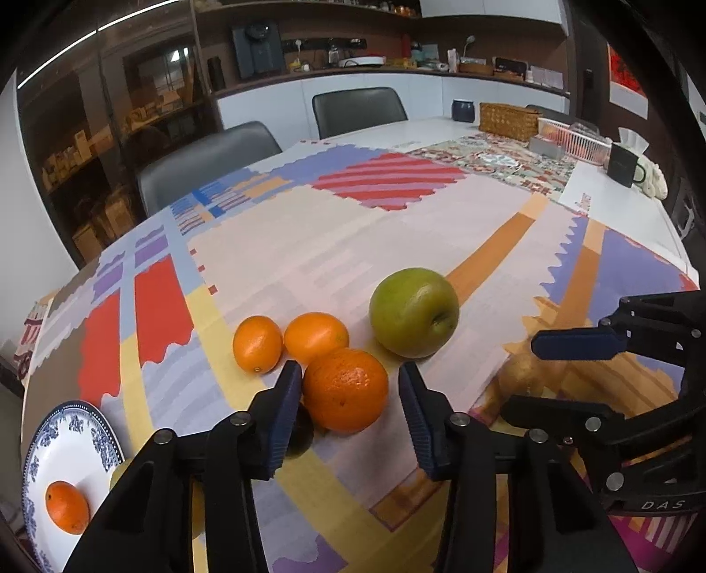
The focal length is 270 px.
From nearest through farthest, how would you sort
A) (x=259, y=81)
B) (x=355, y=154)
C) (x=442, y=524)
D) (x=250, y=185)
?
1. (x=442, y=524)
2. (x=250, y=185)
3. (x=355, y=154)
4. (x=259, y=81)

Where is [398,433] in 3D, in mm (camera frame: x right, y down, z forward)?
(24, 66, 121)

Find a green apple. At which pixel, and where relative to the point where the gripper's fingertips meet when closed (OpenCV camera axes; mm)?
(414, 312), offset (30, -29, -6)

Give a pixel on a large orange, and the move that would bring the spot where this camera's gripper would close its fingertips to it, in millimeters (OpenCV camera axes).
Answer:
[345, 389], offset (-2, 2, -23)

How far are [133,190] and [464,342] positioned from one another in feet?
4.249

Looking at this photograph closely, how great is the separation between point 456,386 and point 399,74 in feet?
5.656

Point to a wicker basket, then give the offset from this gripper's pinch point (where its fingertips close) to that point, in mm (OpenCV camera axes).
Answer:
(508, 119), offset (445, -542, 409)

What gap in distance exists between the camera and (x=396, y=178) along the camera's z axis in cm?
34.8

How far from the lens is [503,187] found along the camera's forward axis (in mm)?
308

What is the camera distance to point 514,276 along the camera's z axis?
0.614ft

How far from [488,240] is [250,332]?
0.698 feet

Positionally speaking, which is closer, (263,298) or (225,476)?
(225,476)

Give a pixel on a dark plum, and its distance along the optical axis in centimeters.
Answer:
(300,434), 11.0 centimeters

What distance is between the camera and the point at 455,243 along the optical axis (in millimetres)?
225

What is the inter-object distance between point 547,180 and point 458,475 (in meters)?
0.479

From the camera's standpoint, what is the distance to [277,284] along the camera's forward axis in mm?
214

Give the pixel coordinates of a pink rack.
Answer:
[574,139]

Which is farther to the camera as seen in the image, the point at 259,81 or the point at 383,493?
the point at 259,81

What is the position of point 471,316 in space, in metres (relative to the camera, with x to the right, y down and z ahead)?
(0.080, 0.011, 0.166)

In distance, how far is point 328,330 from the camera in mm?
141

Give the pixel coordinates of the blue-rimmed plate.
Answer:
(93, 445)

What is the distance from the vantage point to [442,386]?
136 millimetres

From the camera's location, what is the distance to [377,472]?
0.108 meters
